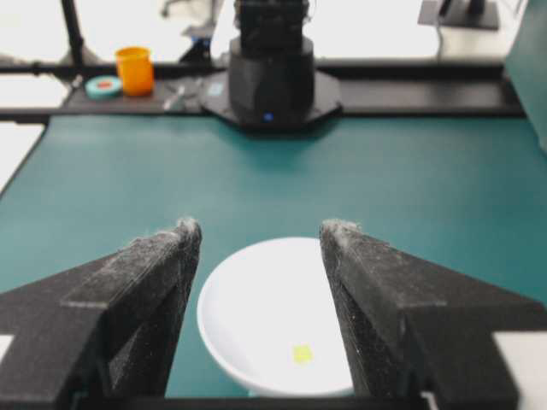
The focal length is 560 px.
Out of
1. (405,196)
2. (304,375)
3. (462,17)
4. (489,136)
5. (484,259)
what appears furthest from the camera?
(462,17)

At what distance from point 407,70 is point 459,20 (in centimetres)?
33.0

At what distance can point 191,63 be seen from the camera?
0.849 metres

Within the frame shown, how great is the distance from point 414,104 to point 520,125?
144mm

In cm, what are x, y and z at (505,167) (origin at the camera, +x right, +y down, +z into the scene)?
(28.2, -5.5, 66.6)

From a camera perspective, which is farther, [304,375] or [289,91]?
[289,91]

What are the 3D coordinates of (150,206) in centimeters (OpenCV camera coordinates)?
(-13.0, -0.8, 60.4)

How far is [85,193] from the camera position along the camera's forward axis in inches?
24.49

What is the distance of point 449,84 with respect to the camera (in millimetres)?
843

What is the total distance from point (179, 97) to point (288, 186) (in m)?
0.231

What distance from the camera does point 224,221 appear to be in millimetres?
583

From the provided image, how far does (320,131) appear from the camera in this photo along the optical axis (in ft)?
2.423

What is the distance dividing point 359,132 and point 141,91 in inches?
12.45

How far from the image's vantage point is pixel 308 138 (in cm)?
72.1

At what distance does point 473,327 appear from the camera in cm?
8.0

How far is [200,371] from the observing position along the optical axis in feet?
1.464

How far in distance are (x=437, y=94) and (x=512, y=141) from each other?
0.466 ft

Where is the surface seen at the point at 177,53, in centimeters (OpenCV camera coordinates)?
(-16.4, -28.3, 98.2)

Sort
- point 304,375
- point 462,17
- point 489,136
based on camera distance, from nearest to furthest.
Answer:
point 304,375
point 489,136
point 462,17

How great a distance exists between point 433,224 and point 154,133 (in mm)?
374

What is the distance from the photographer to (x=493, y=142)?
0.718 m

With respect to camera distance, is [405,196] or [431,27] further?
[431,27]

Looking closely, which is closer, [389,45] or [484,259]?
[484,259]
